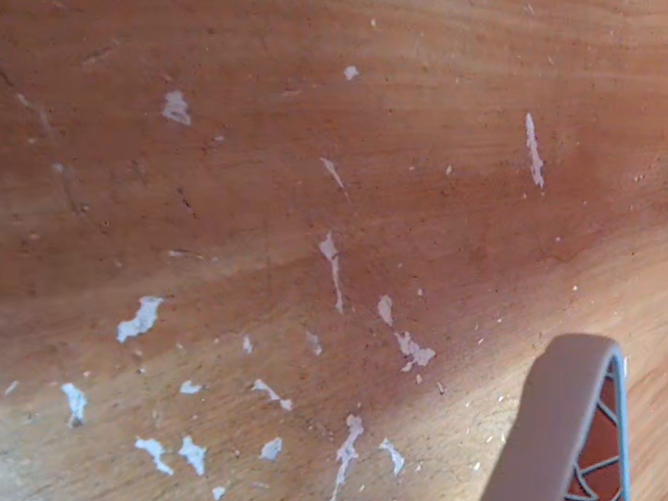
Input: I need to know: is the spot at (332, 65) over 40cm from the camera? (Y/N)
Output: N.
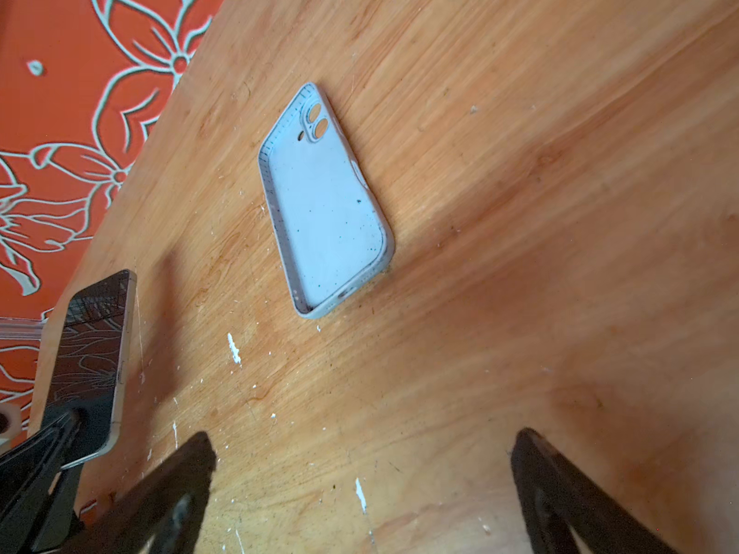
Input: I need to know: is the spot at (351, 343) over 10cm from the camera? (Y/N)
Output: Y.
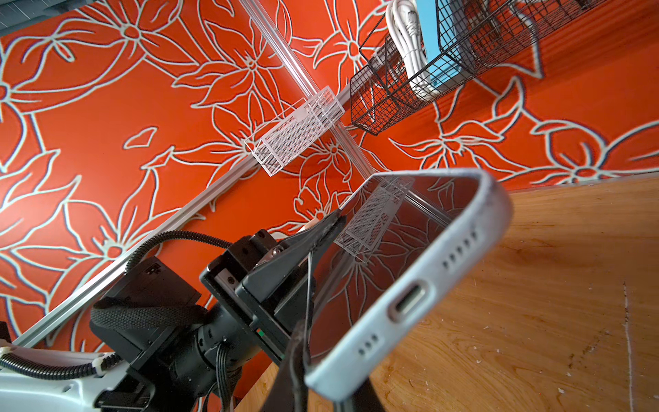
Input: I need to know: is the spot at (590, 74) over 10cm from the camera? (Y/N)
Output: Y.
